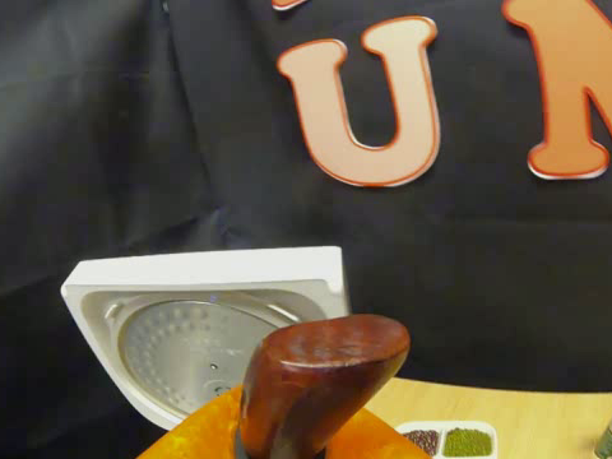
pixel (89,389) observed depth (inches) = 27.0
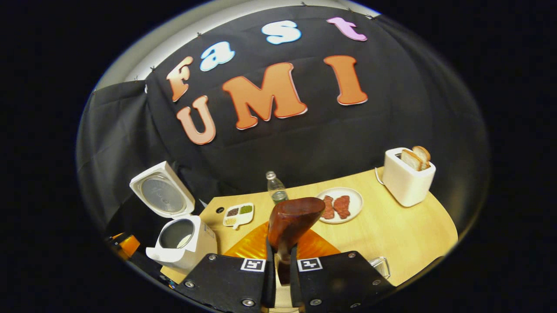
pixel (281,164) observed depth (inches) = 30.2
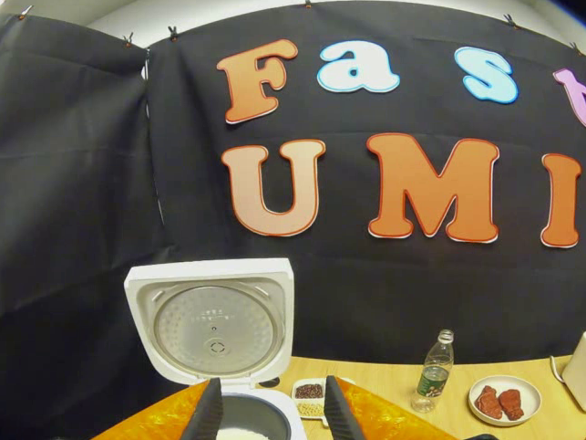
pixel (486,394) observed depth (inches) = 18.1
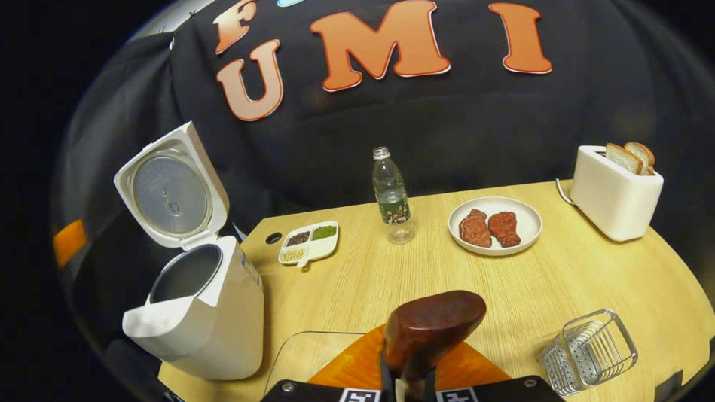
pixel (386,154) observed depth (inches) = 17.9
